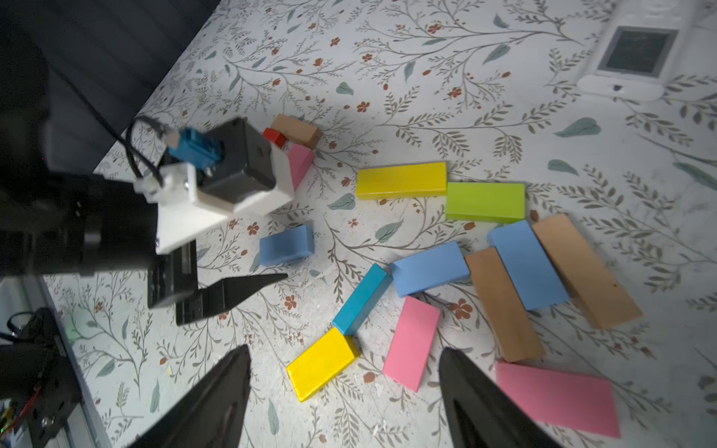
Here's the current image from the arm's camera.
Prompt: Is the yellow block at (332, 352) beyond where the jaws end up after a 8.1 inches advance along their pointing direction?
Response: no

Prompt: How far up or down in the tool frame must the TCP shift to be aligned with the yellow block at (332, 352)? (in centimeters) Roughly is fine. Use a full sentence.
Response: For the arm to point straight at the yellow block at (332, 352), its up/down shift in the gripper's own frame is 10 centimeters down.

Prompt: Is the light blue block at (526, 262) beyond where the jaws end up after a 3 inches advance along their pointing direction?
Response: yes

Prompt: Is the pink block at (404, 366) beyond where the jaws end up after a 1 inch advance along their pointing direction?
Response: yes

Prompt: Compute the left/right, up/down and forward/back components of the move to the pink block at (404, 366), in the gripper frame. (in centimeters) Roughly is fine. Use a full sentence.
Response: Measured from the fingertips in the tool frame, the pink block at (404, 366) lies 4 centimeters to the right, 9 centimeters down and 6 centimeters forward.

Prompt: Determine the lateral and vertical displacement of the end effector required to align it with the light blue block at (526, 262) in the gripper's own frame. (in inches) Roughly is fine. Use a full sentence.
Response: To line the gripper up with the light blue block at (526, 262) in its own frame, it should move 5 inches to the right and 1 inch down.

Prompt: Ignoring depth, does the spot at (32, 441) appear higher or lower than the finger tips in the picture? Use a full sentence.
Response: In the picture, the spot at (32, 441) appears lower than the finger tips.

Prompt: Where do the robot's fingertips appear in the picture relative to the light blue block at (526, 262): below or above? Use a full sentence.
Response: The robot's fingertips appear below the light blue block at (526, 262) in the picture.

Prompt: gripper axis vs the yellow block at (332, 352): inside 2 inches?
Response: no

